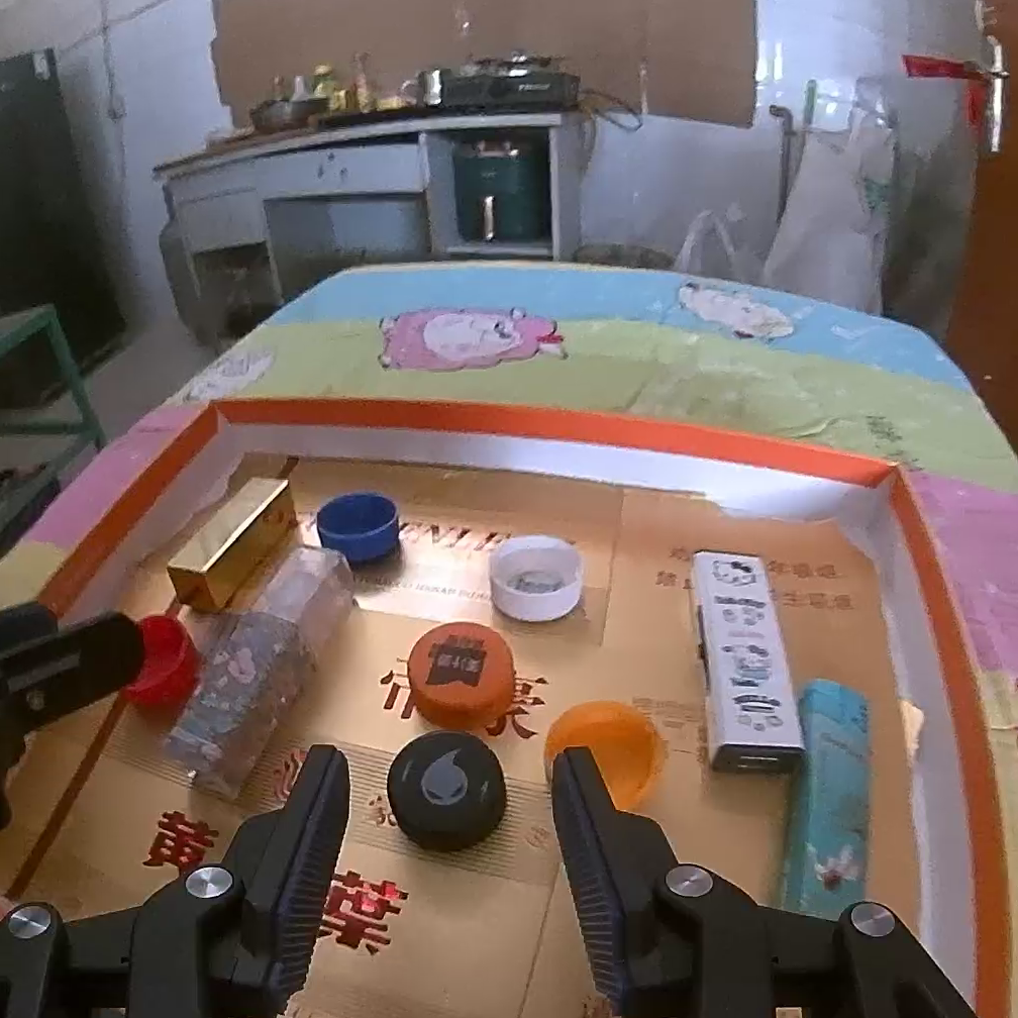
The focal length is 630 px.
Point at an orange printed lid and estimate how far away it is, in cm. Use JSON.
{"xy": [457, 668], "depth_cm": 16.9}
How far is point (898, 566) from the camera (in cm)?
18.4
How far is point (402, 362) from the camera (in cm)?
34.9
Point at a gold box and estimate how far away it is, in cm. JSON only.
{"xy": [256, 517], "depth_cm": 21.9}
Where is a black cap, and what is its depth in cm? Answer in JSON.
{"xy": [446, 782], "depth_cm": 14.8}
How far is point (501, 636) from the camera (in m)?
0.192
